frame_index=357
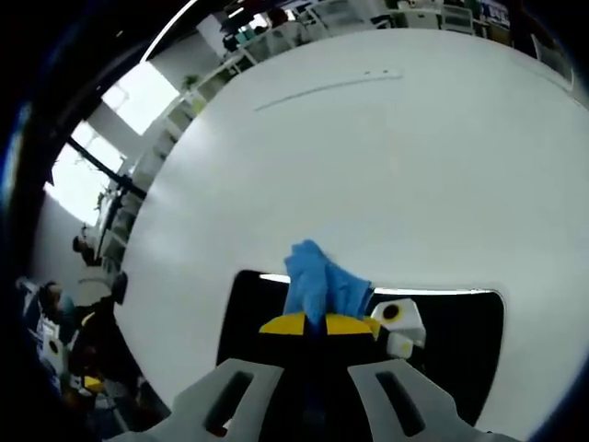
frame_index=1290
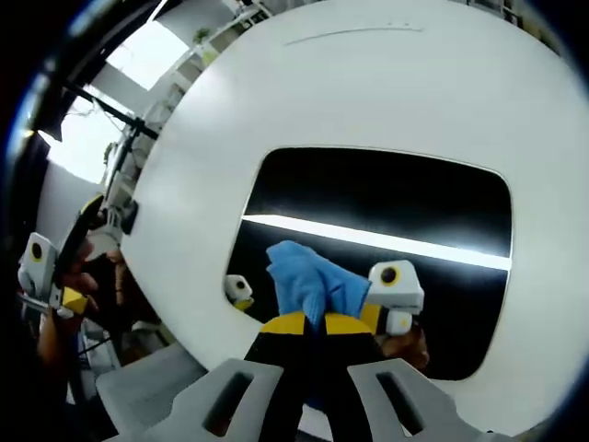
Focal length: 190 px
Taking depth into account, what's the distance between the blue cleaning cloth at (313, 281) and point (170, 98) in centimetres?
490.0cm
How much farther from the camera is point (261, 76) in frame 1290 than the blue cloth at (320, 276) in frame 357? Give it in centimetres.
15.3cm
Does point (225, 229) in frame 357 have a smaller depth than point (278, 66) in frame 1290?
yes
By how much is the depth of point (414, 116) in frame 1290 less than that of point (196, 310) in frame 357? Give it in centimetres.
4.7cm
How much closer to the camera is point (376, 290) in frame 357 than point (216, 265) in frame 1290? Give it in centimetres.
6.5cm
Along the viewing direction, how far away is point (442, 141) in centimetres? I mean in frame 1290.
12.3cm
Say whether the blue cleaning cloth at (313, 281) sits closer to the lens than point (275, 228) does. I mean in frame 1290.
yes
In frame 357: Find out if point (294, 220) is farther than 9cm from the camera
yes
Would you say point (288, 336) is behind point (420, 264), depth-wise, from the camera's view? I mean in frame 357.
no
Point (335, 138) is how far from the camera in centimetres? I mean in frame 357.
20.8cm
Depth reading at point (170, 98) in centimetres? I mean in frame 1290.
279.4cm
